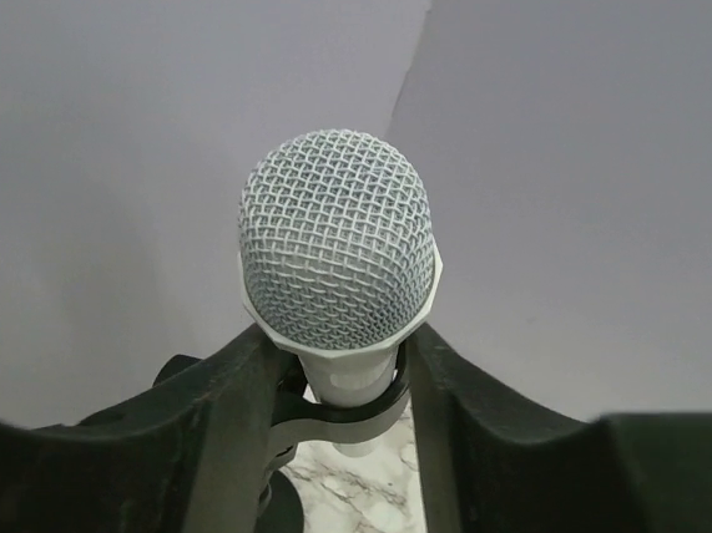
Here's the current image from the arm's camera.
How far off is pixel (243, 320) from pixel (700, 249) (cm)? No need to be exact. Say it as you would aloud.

Thirty-seven centimetres

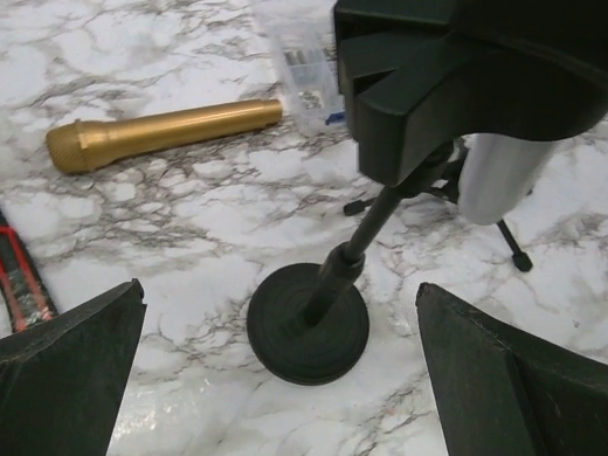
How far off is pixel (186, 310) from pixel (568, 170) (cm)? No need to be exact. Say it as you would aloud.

Forty-seven centimetres

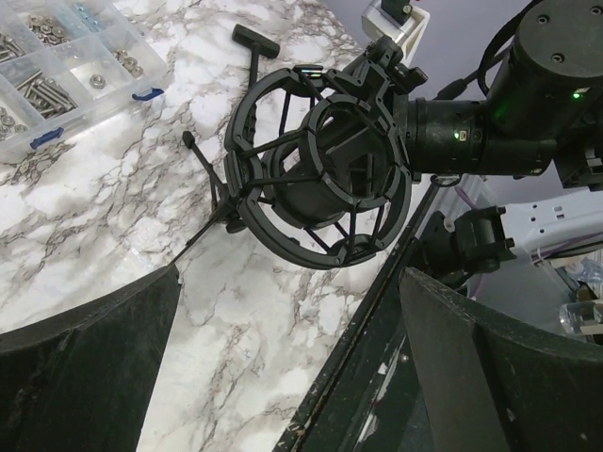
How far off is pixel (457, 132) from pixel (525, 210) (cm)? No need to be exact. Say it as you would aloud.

Thirty centimetres

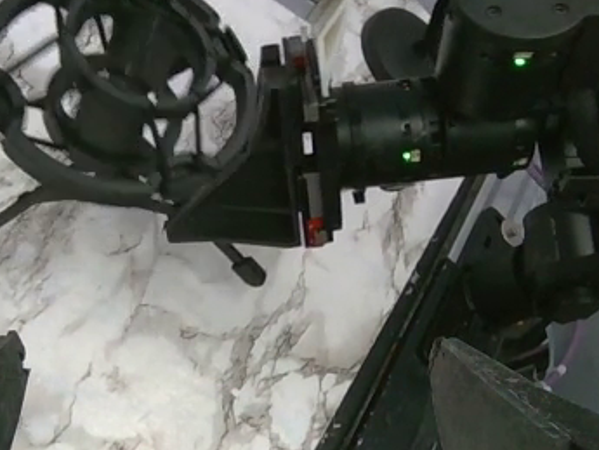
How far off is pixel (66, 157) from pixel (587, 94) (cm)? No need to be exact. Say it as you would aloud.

Twenty-five centimetres

